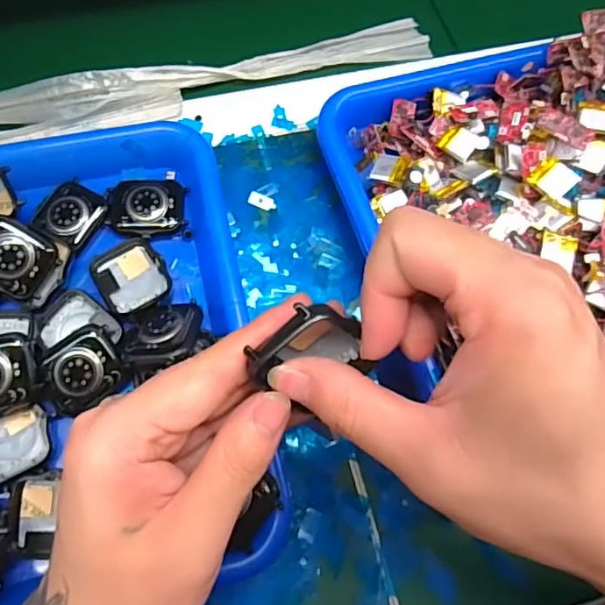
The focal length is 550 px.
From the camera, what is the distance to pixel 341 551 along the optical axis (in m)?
0.296

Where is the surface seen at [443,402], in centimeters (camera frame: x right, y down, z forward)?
(4.1, 2.9, 17.4)

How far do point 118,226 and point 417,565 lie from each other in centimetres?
24.3

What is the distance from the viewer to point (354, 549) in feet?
0.976

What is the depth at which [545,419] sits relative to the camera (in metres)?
0.156

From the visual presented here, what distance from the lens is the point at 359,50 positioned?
15.26 inches

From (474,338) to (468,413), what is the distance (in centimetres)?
2.3

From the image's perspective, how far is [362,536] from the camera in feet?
0.981

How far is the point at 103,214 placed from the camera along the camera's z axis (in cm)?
31.6

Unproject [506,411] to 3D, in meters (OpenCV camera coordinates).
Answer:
(0.055, 0.029, 0.160)

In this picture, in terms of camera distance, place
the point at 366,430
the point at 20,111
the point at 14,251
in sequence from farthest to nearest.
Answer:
the point at 20,111
the point at 14,251
the point at 366,430

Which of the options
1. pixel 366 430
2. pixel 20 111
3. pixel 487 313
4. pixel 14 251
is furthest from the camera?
pixel 20 111

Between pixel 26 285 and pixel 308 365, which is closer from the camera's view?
pixel 308 365

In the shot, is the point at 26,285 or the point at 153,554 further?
the point at 26,285

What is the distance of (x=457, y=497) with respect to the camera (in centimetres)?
16.8

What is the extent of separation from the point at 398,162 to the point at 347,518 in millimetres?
198

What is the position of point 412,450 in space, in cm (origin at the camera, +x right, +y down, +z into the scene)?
(3.2, 4.2, 17.1)

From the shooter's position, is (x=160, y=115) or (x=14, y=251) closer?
(x=14, y=251)

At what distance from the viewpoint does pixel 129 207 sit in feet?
1.038

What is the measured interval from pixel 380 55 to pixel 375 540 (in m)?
0.314

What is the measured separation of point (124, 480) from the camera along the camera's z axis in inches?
6.93

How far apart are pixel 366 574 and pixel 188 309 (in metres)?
0.161

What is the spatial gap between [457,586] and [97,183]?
0.981ft
